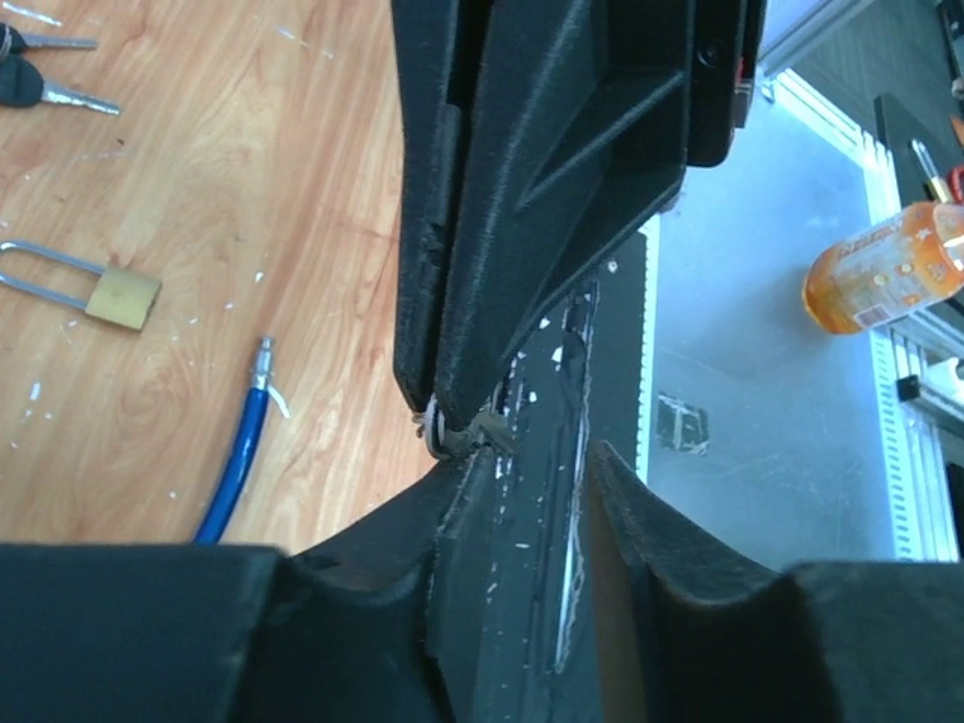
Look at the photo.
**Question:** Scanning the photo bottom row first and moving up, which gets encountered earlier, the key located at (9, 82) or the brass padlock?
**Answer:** The brass padlock.

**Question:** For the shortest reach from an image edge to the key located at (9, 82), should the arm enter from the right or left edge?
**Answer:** Left.

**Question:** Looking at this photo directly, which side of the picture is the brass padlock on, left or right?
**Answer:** Left.

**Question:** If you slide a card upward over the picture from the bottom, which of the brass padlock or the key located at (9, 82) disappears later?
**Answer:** The key.

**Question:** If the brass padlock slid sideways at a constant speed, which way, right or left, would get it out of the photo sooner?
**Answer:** Left.

